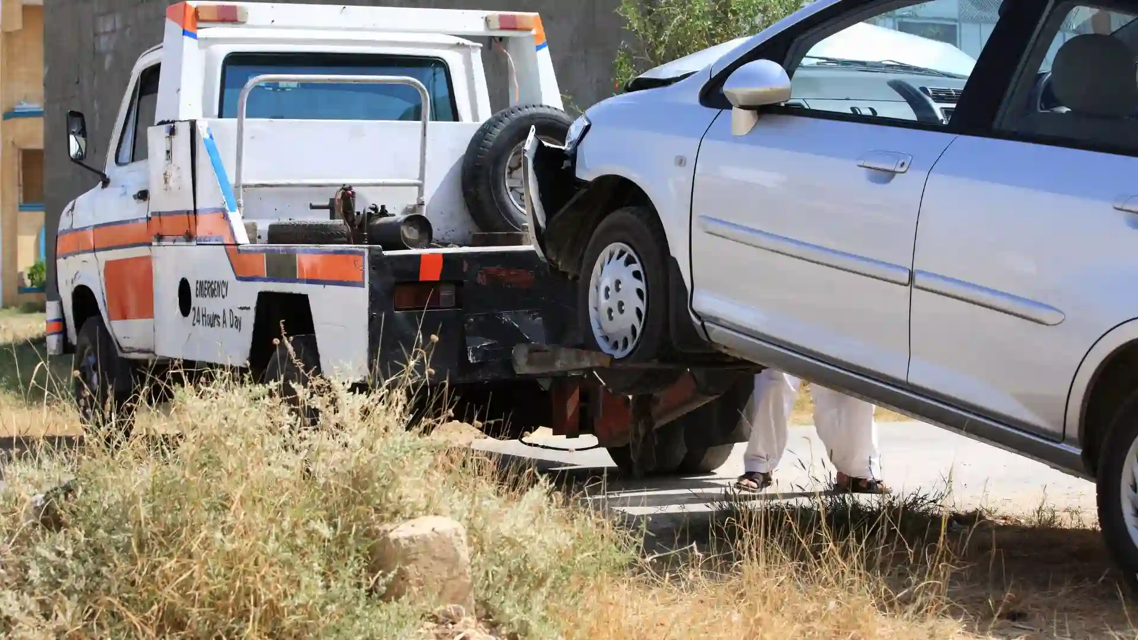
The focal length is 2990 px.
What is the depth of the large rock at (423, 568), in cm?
821.9
